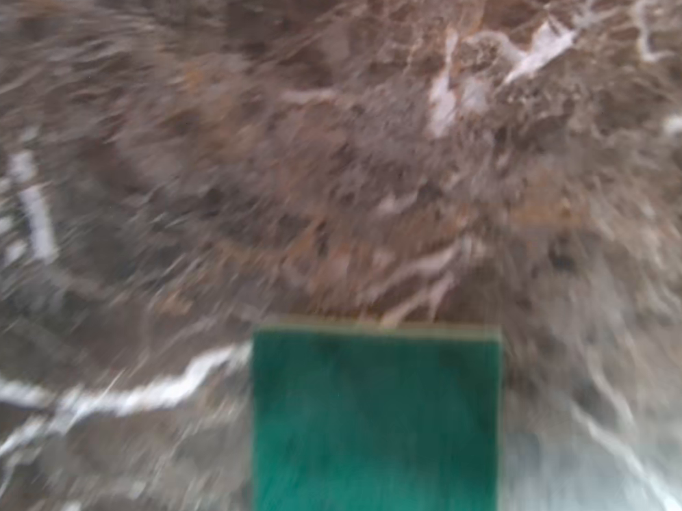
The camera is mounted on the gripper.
Less than 22 centimetres between the lens and the dark green sponge at 374,510? Answer yes or no. -> Yes.
distance from camera to the surface at 561,268, in cm? A rough figure will do. Say it as you would aloud. -> Twelve centimetres.
Range to the surface at 585,176, in cm? A rough figure will do. Say it as you would aloud. -> Twelve centimetres.
How far is the surface at 170,348 from me, looking through this camera, in cm? A rough figure will do. Say it as you would aloud. -> Sixteen centimetres.
